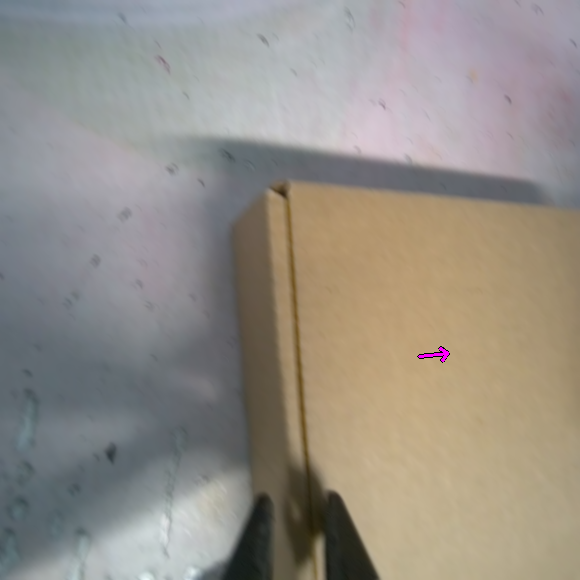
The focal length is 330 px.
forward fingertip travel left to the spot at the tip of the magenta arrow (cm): 4.3
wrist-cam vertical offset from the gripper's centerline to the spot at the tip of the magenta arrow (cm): up 2.1
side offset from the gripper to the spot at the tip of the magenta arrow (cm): right 5.9
